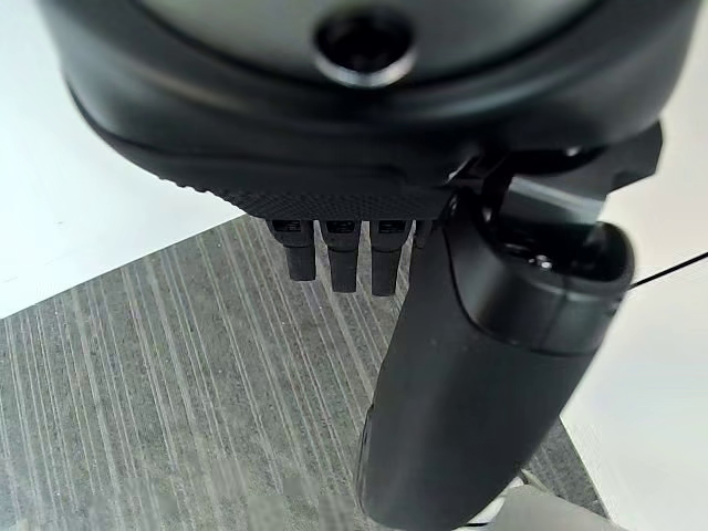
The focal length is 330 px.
The spot at (455,34): less than 3.1 centimetres from camera?
[A] No
[B] Yes
Answer:
[A] No
how far apart the spot at (628,455) and the spot at (419,476)
[A] 43.4 centimetres
[B] 145.7 centimetres
[C] 79.5 centimetres
Answer:
[A] 43.4 centimetres
How far into the scene is the spot at (419,476), counting from the camera?
[A] 7.4 centimetres
[B] 11.7 centimetres
Answer:
[A] 7.4 centimetres
I'm checking: the spot at (209,475) further than 100 centimetres from the camera?
[A] No
[B] Yes
Answer:
[A] No
Give me the depth of the spot at (7,382).
[A] 113.1 centimetres
[B] 419.8 centimetres
[C] 58.7 centimetres
[D] 217.9 centimetres
Answer:
[C] 58.7 centimetres
Estimate the true distance between the spot at (21,449) and the spot at (433,493).
[A] 137.7 centimetres
[B] 82.5 centimetres
Answer:
[B] 82.5 centimetres
Is the spot at (433,493) less than 13 centimetres out from the lens?
[A] Yes
[B] No
Answer:
[A] Yes
